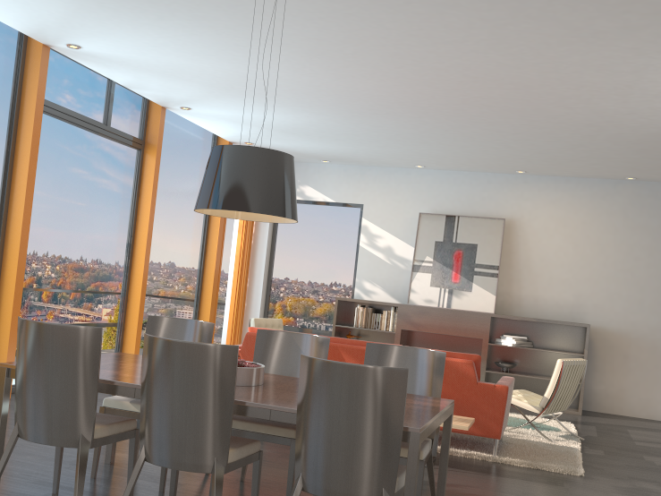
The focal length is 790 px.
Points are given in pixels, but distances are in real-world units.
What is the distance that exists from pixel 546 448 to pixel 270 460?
290cm

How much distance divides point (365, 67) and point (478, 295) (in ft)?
16.6

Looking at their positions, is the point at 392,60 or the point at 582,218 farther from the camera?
the point at 582,218

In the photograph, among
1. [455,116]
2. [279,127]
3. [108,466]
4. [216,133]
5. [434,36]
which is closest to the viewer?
[108,466]

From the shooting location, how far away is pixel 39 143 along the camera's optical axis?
24.0 ft

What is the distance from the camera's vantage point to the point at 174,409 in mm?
3466

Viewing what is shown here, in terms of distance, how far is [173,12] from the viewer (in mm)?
5794

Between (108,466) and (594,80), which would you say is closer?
(108,466)

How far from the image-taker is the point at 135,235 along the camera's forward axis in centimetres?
905

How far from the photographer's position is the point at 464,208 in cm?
1145

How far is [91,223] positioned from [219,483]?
5339 millimetres

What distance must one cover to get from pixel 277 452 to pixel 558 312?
20.4 feet

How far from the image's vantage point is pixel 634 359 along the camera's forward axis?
1068 centimetres

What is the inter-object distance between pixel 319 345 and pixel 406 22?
2339mm

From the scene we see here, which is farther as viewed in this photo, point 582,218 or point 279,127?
point 582,218

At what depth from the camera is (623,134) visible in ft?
27.1

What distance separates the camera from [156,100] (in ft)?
29.0

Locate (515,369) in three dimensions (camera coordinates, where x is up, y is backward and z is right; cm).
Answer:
(-166, -1093, 254)

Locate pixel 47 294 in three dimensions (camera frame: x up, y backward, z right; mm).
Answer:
(-448, -7623, -2753)

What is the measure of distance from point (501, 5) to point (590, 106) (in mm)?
2538

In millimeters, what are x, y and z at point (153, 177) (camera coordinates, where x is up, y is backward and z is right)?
(804, -9045, -2030)

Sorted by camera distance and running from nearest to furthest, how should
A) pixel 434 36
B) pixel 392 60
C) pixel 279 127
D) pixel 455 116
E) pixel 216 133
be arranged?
pixel 434 36 → pixel 392 60 → pixel 455 116 → pixel 279 127 → pixel 216 133

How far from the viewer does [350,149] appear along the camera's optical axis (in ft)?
34.8
